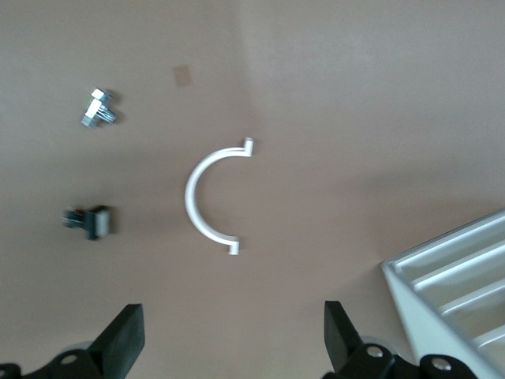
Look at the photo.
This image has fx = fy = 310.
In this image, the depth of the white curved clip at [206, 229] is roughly 51 cm.
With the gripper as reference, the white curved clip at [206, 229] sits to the left.
